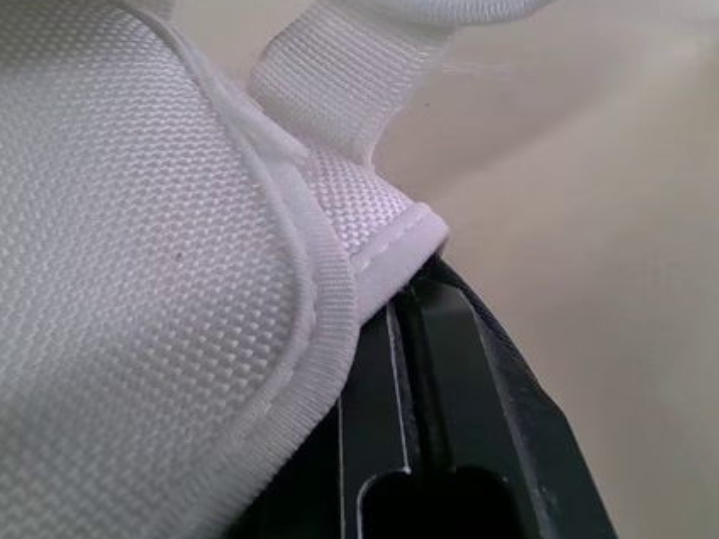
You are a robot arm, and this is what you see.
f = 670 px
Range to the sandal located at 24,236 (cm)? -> Approximately 6cm.
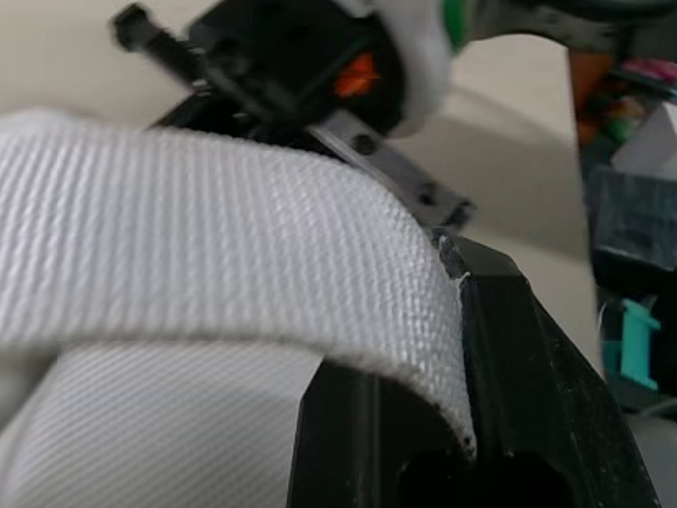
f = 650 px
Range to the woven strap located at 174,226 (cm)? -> Approximately 6cm.
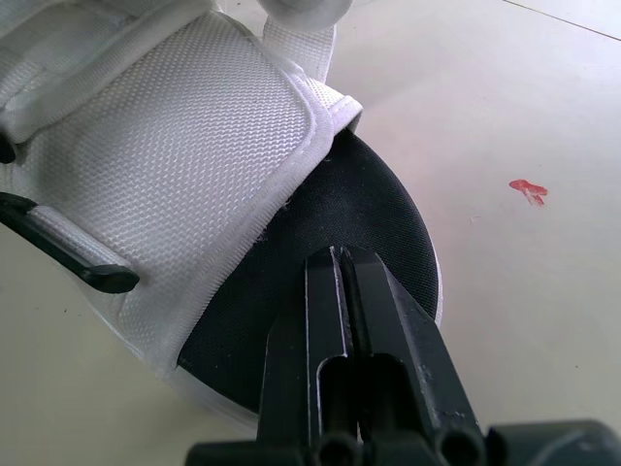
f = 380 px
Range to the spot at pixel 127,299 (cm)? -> Approximately 8cm.
